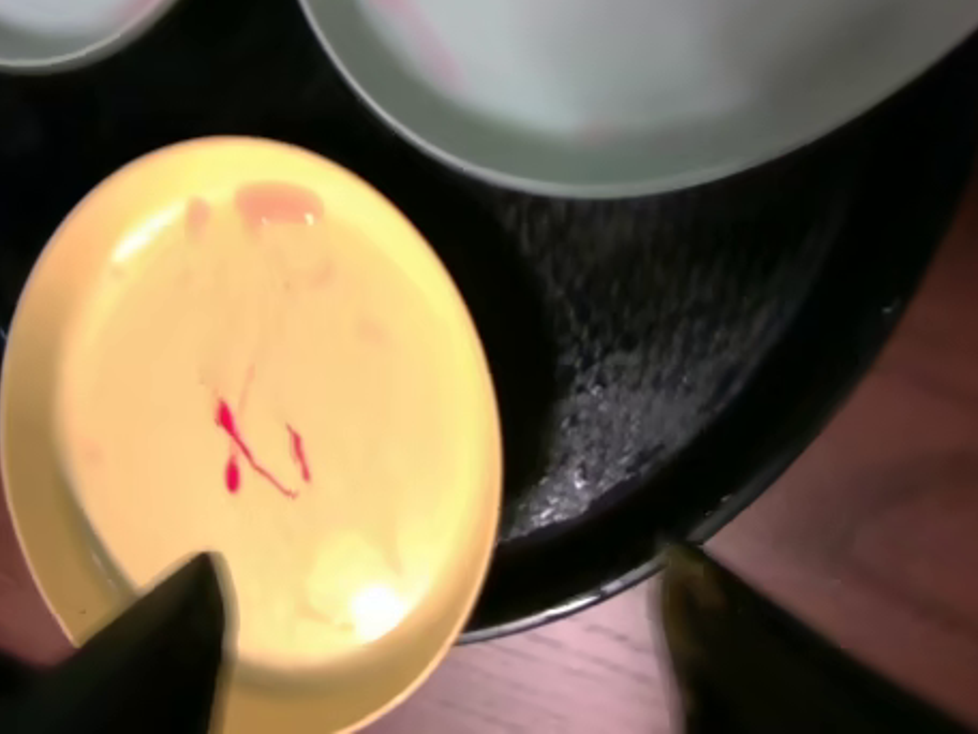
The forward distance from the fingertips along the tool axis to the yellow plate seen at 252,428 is 0.122 meters.
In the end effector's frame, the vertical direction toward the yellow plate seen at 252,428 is down.
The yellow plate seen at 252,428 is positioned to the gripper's left.
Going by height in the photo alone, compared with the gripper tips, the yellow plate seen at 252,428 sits higher.
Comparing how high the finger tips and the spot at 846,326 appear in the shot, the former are lower.
